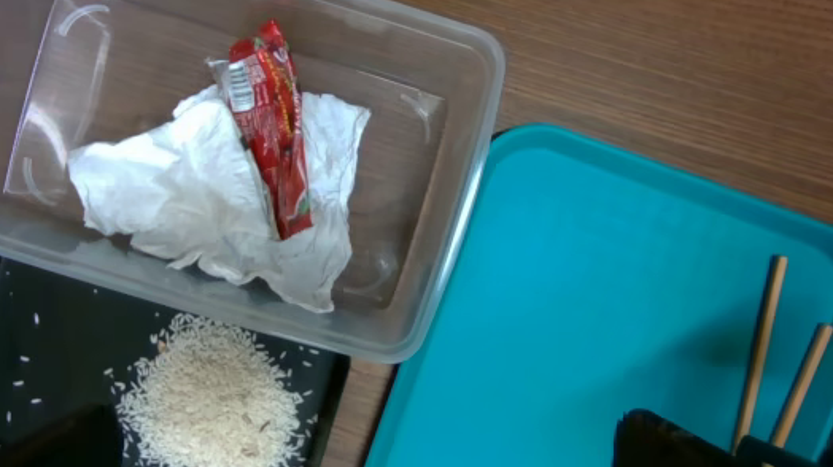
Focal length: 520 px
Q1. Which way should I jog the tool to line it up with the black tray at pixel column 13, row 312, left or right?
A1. For the black tray, it's left.

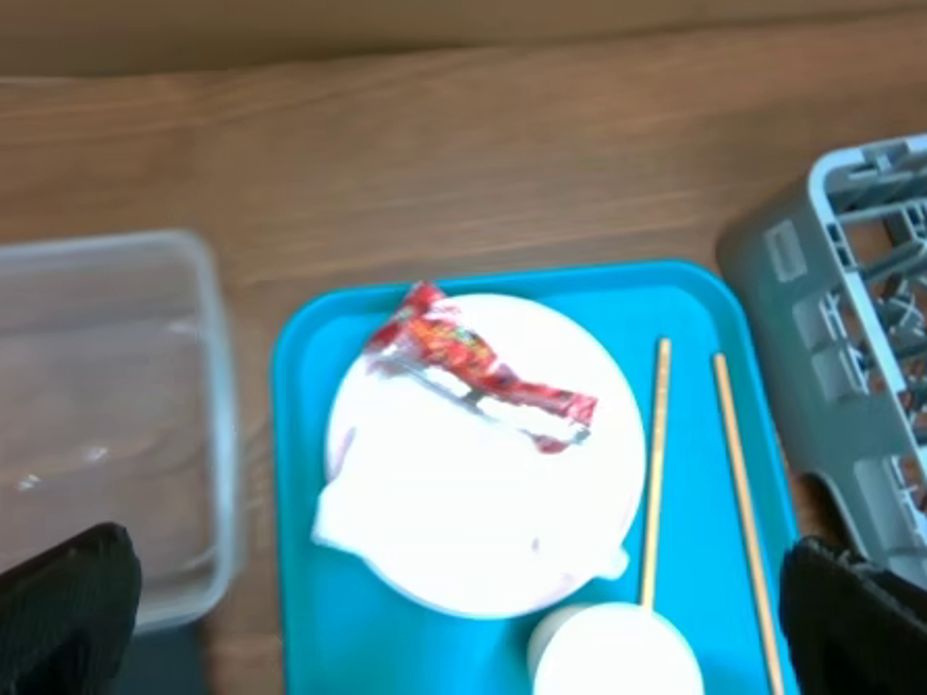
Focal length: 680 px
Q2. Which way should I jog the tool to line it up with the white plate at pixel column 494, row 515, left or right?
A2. For the white plate at pixel column 494, row 515, it's right.

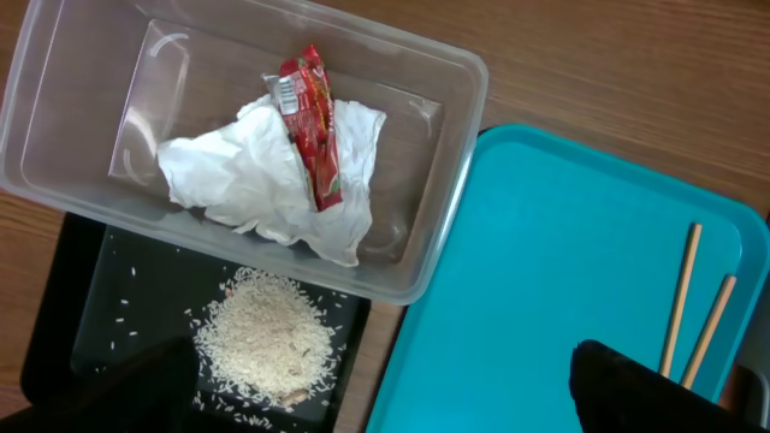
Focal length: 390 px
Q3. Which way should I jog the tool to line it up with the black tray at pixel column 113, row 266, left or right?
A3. For the black tray, it's left.

